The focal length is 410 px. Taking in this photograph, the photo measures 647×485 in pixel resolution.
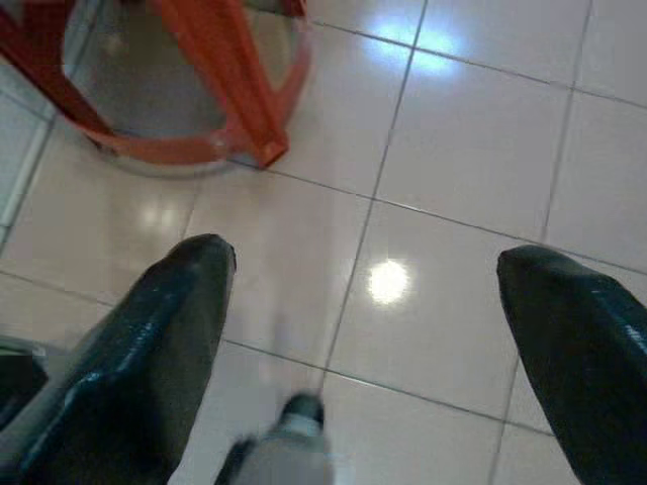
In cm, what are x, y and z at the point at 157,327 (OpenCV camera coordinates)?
(-2.5, 1.4, 6.2)

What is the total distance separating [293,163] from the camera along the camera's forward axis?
2.348ft

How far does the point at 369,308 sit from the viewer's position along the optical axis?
0.670 meters

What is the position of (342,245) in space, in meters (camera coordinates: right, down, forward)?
(0.033, 0.012, 0.695)

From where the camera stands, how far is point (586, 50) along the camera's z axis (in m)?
0.786

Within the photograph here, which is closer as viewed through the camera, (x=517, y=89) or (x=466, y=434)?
(x=466, y=434)

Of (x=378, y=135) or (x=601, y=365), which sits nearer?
(x=601, y=365)

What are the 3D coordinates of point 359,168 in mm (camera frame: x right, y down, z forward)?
(64, -121, 718)

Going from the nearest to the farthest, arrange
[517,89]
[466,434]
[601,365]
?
[601,365] < [466,434] < [517,89]

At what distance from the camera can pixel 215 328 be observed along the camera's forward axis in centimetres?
8.8

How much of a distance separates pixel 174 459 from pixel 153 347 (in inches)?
0.98

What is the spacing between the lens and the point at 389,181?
0.713 meters

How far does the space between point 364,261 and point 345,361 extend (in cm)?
16.5

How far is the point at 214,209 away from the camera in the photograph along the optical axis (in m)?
0.702

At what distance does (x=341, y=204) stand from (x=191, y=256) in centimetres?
63.5

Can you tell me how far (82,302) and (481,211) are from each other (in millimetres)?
691

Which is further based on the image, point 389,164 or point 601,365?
point 389,164

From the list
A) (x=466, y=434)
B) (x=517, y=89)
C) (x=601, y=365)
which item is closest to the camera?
(x=601, y=365)

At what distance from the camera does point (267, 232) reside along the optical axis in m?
0.696

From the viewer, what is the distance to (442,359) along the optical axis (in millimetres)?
651

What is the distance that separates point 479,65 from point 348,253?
0.436 m

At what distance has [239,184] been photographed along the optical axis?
709 millimetres

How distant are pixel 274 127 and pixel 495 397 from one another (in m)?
0.543
